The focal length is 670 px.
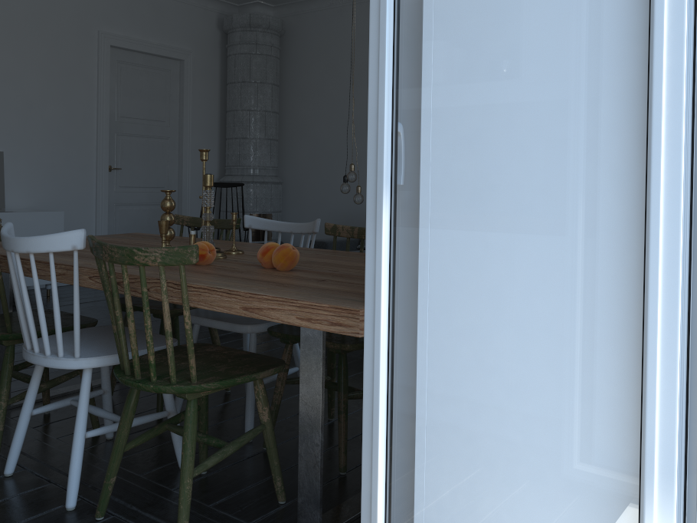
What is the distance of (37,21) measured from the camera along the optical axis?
5.97 meters

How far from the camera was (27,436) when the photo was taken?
267 centimetres

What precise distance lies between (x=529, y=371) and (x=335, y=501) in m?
14.9

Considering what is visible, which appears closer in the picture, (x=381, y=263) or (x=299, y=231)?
(x=381, y=263)

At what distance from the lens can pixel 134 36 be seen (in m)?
6.78

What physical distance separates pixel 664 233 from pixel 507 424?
15876mm

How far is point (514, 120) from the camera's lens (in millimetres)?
16482

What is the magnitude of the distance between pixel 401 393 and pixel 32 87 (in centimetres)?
1163

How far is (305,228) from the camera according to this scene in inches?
118

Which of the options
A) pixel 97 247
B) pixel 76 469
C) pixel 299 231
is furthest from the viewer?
pixel 299 231

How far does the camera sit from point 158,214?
7.30 m

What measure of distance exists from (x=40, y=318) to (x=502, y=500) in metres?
15.0

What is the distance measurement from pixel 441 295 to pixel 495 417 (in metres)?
3.04

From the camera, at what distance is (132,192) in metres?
7.02

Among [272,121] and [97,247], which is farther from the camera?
[272,121]

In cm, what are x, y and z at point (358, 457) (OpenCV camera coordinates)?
(4, 70, 253)

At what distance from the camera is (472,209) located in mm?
16610

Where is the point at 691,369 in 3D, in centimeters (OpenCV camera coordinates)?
(51, 16, 103)

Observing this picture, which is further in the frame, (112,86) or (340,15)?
(340,15)

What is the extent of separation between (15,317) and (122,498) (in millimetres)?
952

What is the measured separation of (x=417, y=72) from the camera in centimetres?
1614

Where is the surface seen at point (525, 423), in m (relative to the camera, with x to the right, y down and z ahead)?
(4.09, 3.73, 16.07)

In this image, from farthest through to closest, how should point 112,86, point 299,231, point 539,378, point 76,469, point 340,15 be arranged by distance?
point 539,378, point 340,15, point 112,86, point 299,231, point 76,469
